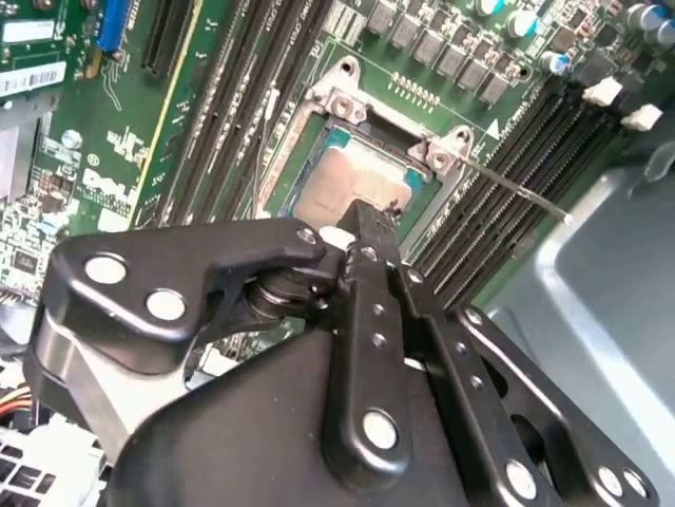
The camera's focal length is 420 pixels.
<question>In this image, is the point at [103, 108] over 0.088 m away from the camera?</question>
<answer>Yes</answer>
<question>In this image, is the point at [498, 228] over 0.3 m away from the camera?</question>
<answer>No</answer>
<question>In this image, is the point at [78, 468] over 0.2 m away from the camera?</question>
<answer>Yes</answer>
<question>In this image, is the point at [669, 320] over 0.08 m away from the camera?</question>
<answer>Yes</answer>
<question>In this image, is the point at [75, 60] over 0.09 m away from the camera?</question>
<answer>Yes</answer>
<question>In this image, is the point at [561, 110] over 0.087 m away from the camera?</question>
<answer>Yes</answer>
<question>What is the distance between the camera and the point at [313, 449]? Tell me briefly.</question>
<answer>Approximately 0.06 m.</answer>
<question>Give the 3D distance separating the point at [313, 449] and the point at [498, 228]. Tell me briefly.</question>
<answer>0.16 m</answer>
